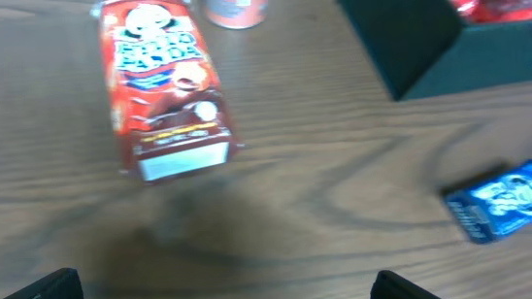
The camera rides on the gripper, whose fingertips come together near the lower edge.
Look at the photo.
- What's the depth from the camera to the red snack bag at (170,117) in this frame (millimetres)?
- Approx. 196 millimetres.
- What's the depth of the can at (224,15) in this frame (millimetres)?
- Approx. 277 millimetres.
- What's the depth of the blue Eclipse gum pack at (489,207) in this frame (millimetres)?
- Approx. 215 millimetres.
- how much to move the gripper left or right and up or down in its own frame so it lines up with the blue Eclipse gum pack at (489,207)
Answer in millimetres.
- Right: 184 millimetres, down: 43 millimetres.
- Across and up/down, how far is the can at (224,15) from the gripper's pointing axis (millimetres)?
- Right: 2 millimetres, up: 76 millimetres.
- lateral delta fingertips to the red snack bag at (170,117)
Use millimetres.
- Left: 32 millimetres.
